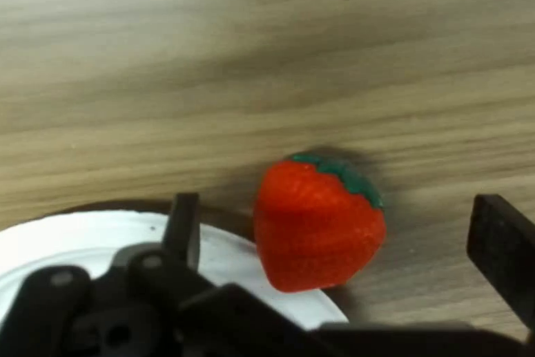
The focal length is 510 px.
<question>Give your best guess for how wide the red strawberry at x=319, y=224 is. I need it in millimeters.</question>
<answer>44 millimetres</answer>
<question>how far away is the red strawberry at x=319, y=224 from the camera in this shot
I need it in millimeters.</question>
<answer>162 millimetres</answer>
